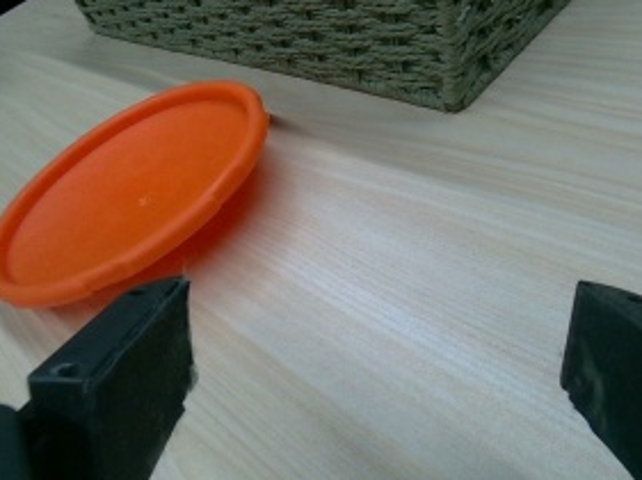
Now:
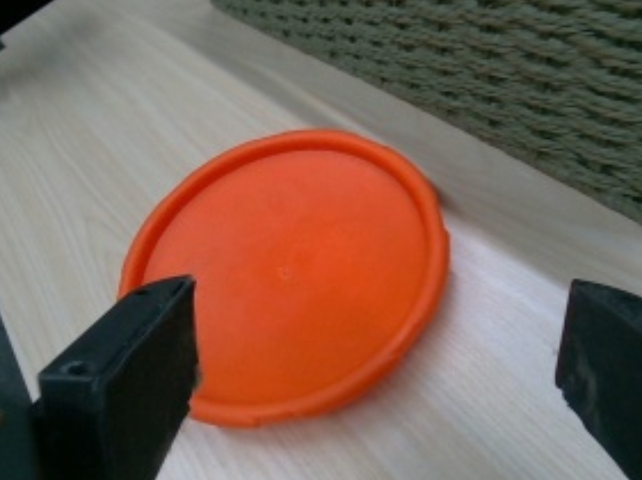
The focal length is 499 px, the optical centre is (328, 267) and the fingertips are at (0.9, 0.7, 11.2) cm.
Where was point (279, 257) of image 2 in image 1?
[141, 191]
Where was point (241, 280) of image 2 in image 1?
[104, 218]
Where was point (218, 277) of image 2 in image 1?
[83, 220]
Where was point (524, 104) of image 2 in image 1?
[334, 27]
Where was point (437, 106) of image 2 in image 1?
[279, 59]
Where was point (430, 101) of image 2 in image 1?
[273, 57]
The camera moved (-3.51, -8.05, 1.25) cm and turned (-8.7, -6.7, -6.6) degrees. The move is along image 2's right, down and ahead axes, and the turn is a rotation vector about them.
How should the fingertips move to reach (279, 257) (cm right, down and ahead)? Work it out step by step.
In image 1: (141, 191)
Lens distortion: small
Corrected for the turn = (141, 191) rotated by (8.7, 6.7, 6.6) degrees = (213, 97)
Shift in y = 97 - 257 = -160 px
Pixels from centre = 97 - 267 = -170 px
Depth = (focal length · move down - pixels from centre · move ahead) / shift = (499 · (-8.05) - (-170) · 1.25) / (-160) = (-4016.95 - (-212.5)) / (-160) = -3804.45 / (-160) = 23.8 cm
Right of the camera = (x - centre x) · depth / focal length = (279 - 328) · 23.8 / 499 = -2.3 cm
Down from the camera = (y - centre y) · depth / focal length = (257 - 267) · 23.8 / 499 = -0.5 cm
Offset = (right, down, depth) - fingertips = (-2.3, -0.5, 23.8) - (0.9, 0.7, 11.2) = (-3.2, -1.2, 12.6) cm
Between the fingers? no
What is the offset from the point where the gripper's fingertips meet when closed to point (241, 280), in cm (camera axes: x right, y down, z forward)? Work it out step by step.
In image 1: (104, 218)
Lens distortion: small
Corrected for the turn = (104, 218) rotated by (8.7, 6.7, 6.6) degrees = (177, 122)
Shift in y = 122 - 280 = -158 px
Pixels from centre = 122 - 267 = -145 px
Depth = (focal length · move down - pixels from centre · move ahead) / shift = (499 · (-8.05) - (-145) · 1.25) / (-158) = (-4016.95 - (-181.25)) / (-158) = -3835.7 / (-158) = 24.3 cm
Right of the camera = (x - centre x) · depth / focal length = (241 - 328) · 24.3 / 499 = -4.2 cm
Down from the camera = (y - centre y) · depth / focal length = (280 - 267) · 24.3 / 499 = 0.6 cm
Offset = (right, down, depth) - fingertips = (-4.2, 0.6, 24.3) - (0.9, 0.7, 11.2) = (-5.1, -0.1, 13.1) cm
Between the fingers? no
